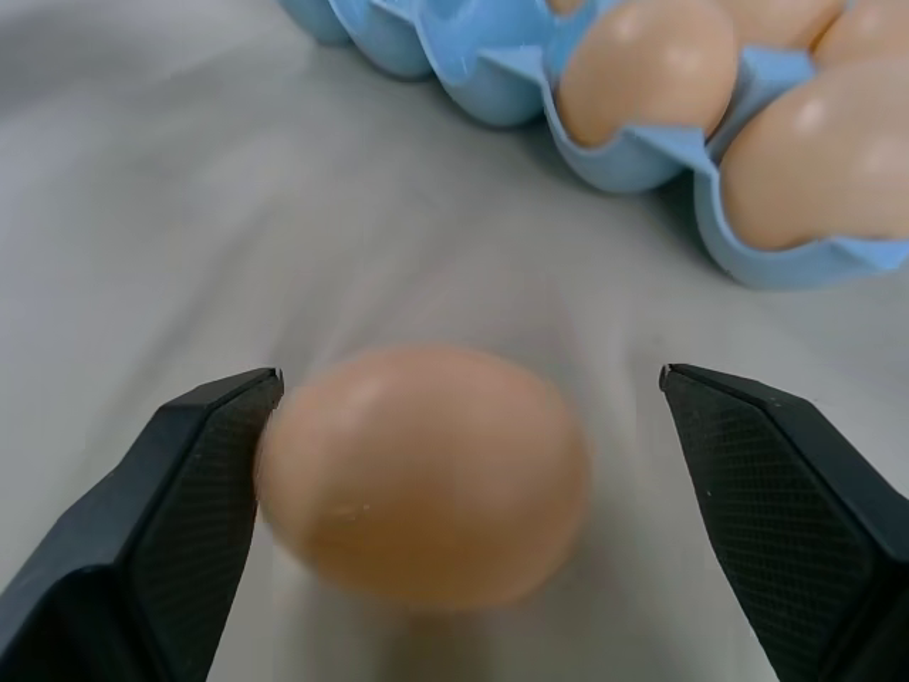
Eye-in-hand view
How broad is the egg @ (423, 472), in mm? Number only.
51
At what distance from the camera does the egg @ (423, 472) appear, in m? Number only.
0.075
